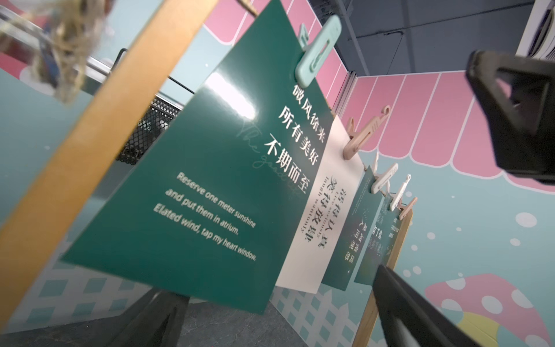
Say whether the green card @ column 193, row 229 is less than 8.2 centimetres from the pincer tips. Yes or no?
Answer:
yes
